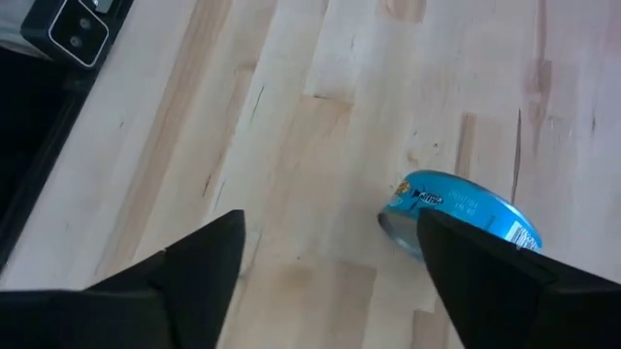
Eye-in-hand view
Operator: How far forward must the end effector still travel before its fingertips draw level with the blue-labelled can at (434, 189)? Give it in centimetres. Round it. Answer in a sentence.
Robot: For the fingertips to be even with the blue-labelled can at (434, 189), the arm must advance 6 cm.
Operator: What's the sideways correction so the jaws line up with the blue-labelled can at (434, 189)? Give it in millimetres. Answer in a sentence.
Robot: The horizontal offset in the image from the tool tip to the blue-labelled can at (434, 189) is 55 mm right.
